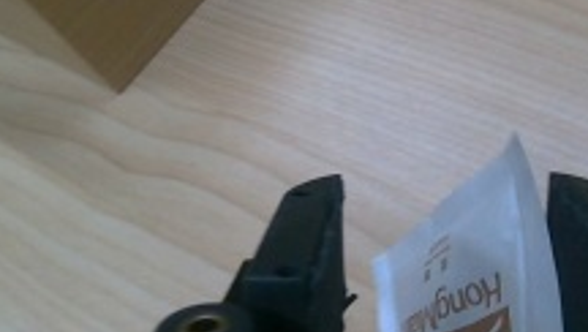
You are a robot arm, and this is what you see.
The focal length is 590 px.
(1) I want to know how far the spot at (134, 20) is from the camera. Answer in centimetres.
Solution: 21.9 cm
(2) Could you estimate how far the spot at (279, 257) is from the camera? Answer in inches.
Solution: 3.1 in
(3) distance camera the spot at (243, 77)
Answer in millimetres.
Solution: 212 mm
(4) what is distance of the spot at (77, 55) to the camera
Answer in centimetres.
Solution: 21.1 cm
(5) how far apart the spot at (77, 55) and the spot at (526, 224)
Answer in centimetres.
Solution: 16.9 cm
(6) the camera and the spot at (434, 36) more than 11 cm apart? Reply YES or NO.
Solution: YES
